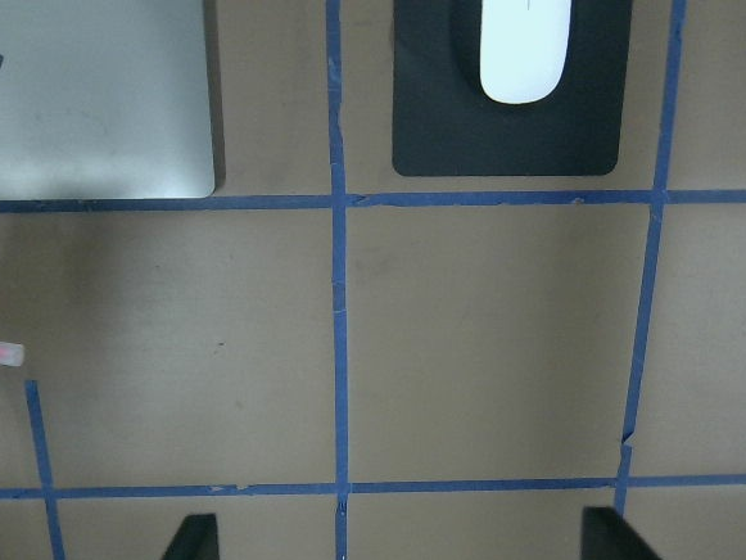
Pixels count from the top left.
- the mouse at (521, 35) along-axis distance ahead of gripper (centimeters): 25.9
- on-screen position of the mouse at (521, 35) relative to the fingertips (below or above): above
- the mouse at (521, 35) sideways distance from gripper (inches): right by 3.9
